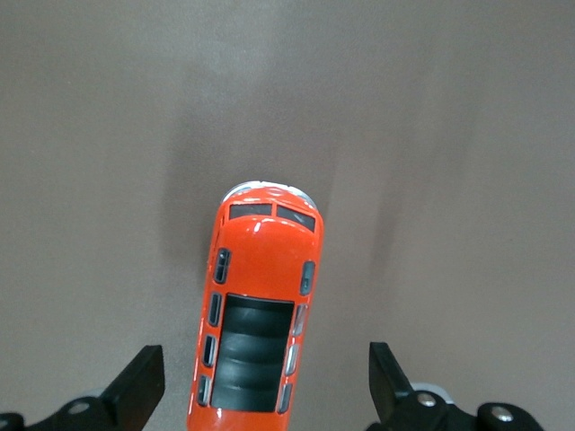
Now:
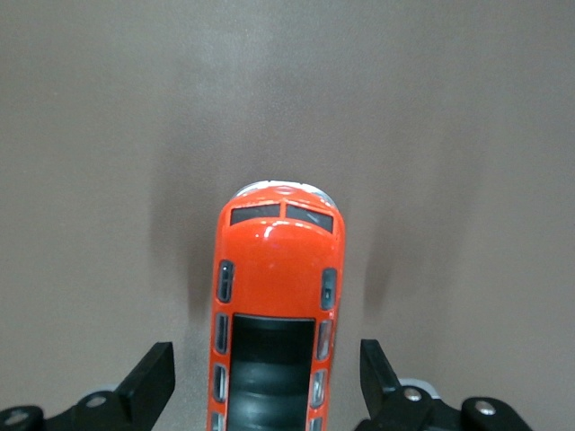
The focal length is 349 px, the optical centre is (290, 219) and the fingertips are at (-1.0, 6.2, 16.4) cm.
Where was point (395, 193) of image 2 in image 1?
[367, 200]
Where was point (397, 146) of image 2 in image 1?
[372, 161]
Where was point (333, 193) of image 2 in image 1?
[314, 196]
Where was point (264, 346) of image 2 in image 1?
[250, 321]
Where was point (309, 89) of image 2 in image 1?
[302, 103]
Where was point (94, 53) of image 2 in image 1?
[109, 49]
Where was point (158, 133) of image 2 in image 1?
[163, 128]
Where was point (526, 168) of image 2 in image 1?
[477, 188]
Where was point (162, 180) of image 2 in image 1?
[163, 170]
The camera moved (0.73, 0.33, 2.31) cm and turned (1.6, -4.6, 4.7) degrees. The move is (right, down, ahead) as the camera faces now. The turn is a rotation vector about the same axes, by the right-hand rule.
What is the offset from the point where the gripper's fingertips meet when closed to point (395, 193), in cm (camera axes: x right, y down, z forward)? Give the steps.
In image 1: (367, 200)
Lens distortion: small, but the shift is too small to rely on once the turn is undone
Depth ≈ 16.6 cm
Right of the camera = (x - centre x) × depth / focal length = (395 - 290) × 16.6 / 349 = 5.0 cm
Down from the camera = (y - centre y) × depth / focal length = (193 - 219) × 16.6 / 349 = -1.2 cm
Offset = (right, down, depth) - fingertips = (5.0, -1.2, 16.6) - (-1.0, 6.2, 16.4) = (6.0, -7.4, 0.2) cm
Is that point where the fingertips would close? no
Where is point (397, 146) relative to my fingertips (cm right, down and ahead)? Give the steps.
In image 1: (372, 161)
Lens distortion: small
Corrected for the turn = (372, 161) rotated by (-1.6, 4.6, -4.7) degrees = (397, 162)
Shift in y = 162 - 146 = 16 px
Pixels from centre = 162 - 219 = -57 px
Depth = (focal length × move down - pixels from centre × move ahead) / shift = (349 × 0.33 - (-57) × 2.31) / 16 = (115.17 - (-131.67)) / 16 = 246.84 / 16 = 15.4 cm
Right of the camera = (x - centre x) × depth / focal length = (397 - 290) × 15.4 / 349 = 4.7 cm
Down from the camera = (y - centre y) × depth / focal length = (146 - 219) × 15.4 / 349 = -3.2 cm
Offset = (right, down, depth) - fingertips = (4.7, -3.2, 15.4) - (-1.0, 6.2, 16.4) = (5.7, -9.4, -1.0) cm
Is that point where the fingertips would close? no
